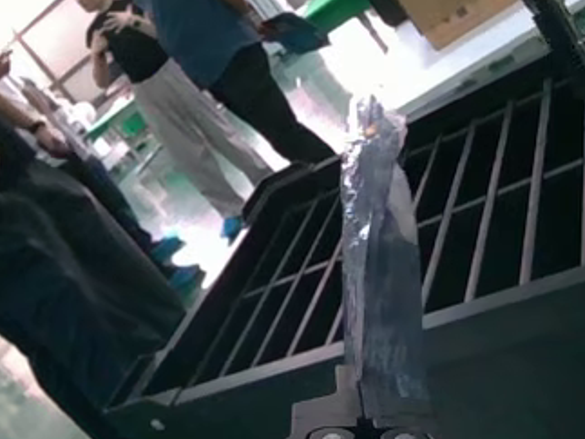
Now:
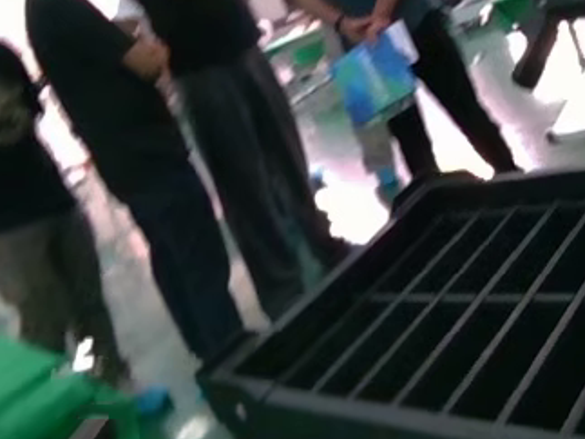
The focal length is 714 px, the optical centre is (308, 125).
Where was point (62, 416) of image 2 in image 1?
out of view
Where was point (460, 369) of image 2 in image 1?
[333, 320]
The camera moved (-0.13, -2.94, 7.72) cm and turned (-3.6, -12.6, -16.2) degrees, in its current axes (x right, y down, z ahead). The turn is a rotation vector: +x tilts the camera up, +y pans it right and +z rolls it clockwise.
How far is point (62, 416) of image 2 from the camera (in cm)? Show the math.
Same point in image 1: out of view, so can't triangulate
Depth by eye ≈ 100.1 cm
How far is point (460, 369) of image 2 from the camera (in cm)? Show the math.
Same point in image 1: (333, 320)
Lens distortion: small
Corrected for the turn = (333, 320) rotated by (3.6, 12.6, 16.2) degrees = (440, 298)
Disparity in y = 298 - 369 = -71 px
Pixels from centre = 298 - 125 = 173 px
Depth = (focal length × move down - pixels from centre × move ahead) / disparity = (714 × (-2.94) - 173 × 7.72) / (-71) = (-2099.16 - 1335.56) / (-71) = -3434.72 / (-71) = 48.4 cm
